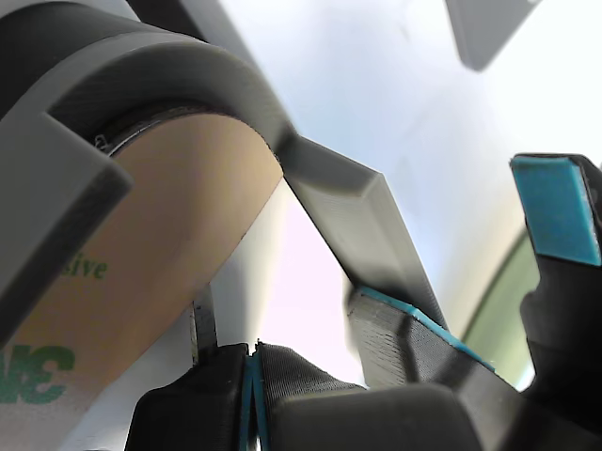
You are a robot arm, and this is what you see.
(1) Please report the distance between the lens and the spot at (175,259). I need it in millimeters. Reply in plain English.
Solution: Along the camera's viewing axis, the spot at (175,259) is 109 mm out.
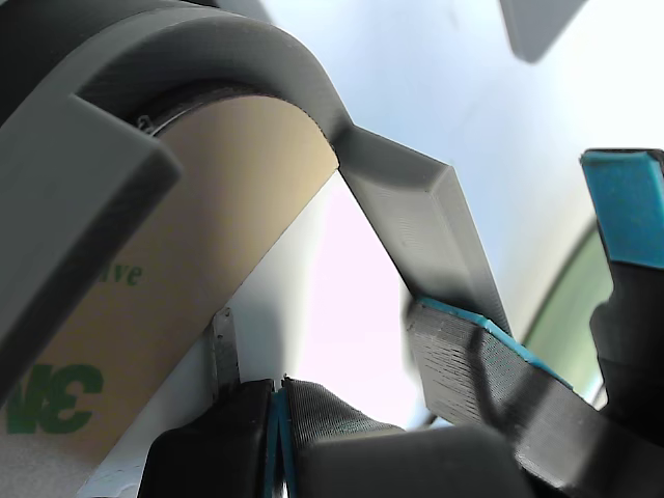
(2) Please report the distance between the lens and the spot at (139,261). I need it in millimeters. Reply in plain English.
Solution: Along the camera's viewing axis, the spot at (139,261) is 92 mm out.
